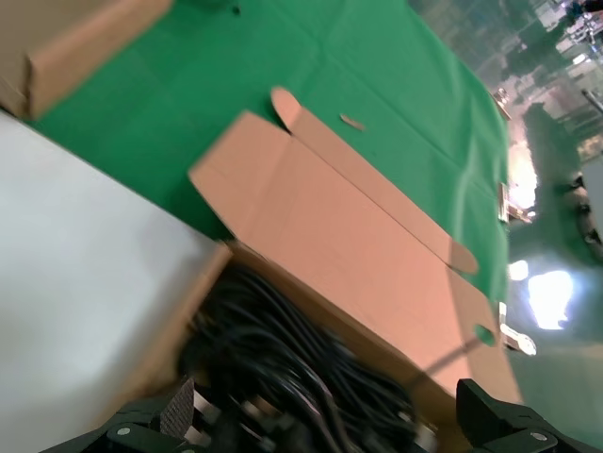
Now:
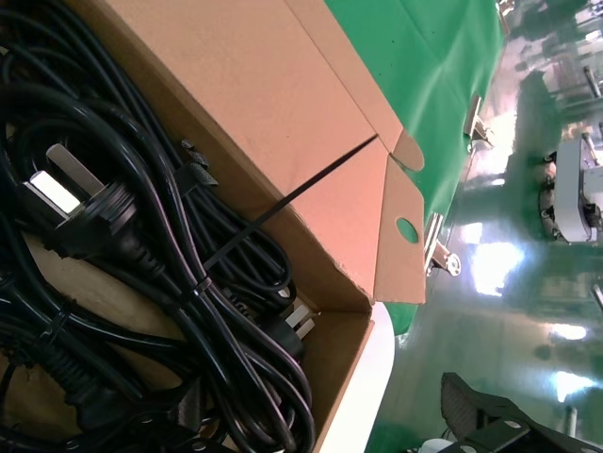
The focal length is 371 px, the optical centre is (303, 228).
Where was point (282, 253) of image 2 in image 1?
[403, 391]
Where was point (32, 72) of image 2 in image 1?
[234, 314]
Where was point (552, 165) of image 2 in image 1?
[581, 189]
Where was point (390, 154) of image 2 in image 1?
[447, 264]
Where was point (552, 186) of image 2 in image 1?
[588, 209]
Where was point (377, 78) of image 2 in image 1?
[421, 205]
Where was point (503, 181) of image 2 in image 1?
[535, 214]
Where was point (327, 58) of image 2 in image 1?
[384, 209]
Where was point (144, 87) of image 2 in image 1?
[298, 302]
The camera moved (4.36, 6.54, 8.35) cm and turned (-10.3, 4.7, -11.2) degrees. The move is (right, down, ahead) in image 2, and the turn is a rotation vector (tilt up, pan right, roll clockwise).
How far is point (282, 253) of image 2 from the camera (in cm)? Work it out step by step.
In image 1: (403, 391)
Lens distortion: small
Without the rotation = (403, 391) rotated by (10.3, -4.7, 11.2) degrees = (341, 327)
Disparity in y = 327 - 253 = 74 px
Pixels from centre = 327 - 228 = 99 px
Depth = (focal length * move down - pixels from centre * move ahead) / disparity = (371 * 6.54 - 99 * 8.35) / 74 = (2426.34 - 826.65) / 74 = 1599.69 / 74 = 21.6 cm
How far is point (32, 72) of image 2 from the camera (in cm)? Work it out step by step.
In image 1: (234, 314)
Lens distortion: small
Without the rotation = (234, 314) rotated by (10.3, -4.7, 11.2) degrees = (195, 229)
Disparity in x = 195 - 32 = 163 px
Pixels from centre = 195 - 303 = -108 px
Depth = (focal length * move right - pixels from centre * move ahead) / disparity = (371 * 4.36 - (-108) * 8.35) / 163 = (1617.56 - (-901.8)) / 163 = 2519.36 / 163 = 15.5 cm
